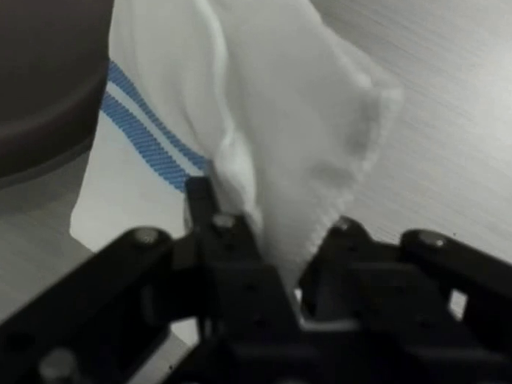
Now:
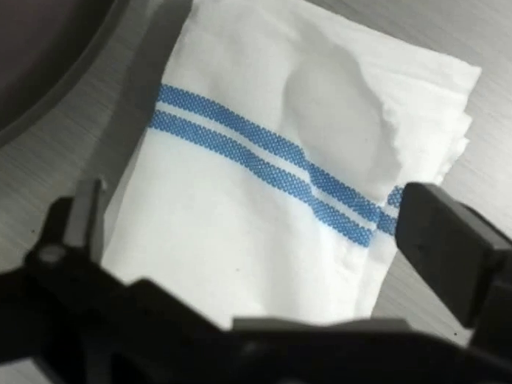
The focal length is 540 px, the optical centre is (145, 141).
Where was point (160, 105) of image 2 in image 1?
moved
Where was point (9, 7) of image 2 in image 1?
[81, 27]
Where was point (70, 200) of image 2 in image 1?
on the gripper
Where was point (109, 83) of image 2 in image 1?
hidden
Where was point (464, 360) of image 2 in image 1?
on the gripper
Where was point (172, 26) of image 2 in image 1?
hidden
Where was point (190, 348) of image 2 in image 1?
on the gripper
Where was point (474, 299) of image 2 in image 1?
on the gripper
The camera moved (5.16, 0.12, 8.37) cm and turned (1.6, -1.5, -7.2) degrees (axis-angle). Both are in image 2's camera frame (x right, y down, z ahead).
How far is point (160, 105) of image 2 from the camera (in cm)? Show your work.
In image 1: it moved, so can't triangulate
Estimated depth ~ 27.6 cm
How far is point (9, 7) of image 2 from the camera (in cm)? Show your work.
In image 1: (81, 27)
Lens distortion: small
With the camera's turn undone = (81, 27) rotated by (-1.6, 1.5, 7.2) degrees = (109, 37)
Disparity in x = 109 - 9 = 100 px
Pixels from centre = 109 - 145 = -36 px
Depth = (focal length * move right - pixels from centre * move ahead) / disparity = (540 * 5.16 - (-36) * 8.37) / 100 = (2786.4 - (-301.32)) / 100 = 3087.72 / 100 = 30.9 cm
